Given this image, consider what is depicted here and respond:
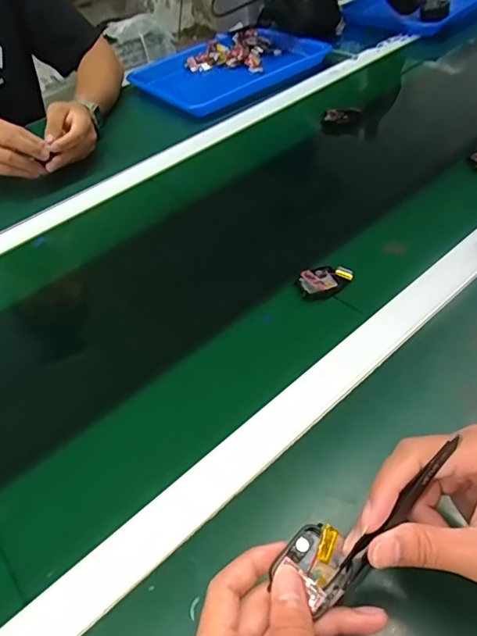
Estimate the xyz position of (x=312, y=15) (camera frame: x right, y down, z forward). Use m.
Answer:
(0.148, -0.605, 0.954)

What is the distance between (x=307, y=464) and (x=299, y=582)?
11.7cm

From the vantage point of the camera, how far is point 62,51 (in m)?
0.892

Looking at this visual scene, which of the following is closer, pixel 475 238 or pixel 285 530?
pixel 285 530

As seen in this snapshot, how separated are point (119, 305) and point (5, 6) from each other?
589mm

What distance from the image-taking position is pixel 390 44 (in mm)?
913

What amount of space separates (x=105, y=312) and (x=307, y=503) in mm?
839

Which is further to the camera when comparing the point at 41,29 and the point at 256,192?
the point at 256,192

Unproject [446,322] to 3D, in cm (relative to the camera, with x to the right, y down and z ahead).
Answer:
(19.6, 0.4, 44.9)

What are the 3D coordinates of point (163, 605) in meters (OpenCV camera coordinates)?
(-0.050, 0.192, 0.320)

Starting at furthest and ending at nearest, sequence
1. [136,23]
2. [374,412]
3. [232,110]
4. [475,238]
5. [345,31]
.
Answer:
[136,23]
[345,31]
[232,110]
[475,238]
[374,412]

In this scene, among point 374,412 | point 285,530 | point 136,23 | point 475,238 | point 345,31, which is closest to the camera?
point 285,530

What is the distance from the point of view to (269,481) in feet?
1.212

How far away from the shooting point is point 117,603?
322mm

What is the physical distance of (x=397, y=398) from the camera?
1.316 feet

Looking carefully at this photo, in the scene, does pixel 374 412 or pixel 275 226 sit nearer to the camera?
pixel 374 412

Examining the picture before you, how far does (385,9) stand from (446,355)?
0.800m

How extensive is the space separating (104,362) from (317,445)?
0.845 m

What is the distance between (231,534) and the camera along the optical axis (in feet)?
1.137

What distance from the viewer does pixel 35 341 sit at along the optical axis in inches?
40.91

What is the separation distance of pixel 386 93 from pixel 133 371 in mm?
917

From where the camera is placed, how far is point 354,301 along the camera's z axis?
1.622 ft

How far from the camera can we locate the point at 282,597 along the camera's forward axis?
10.32 inches
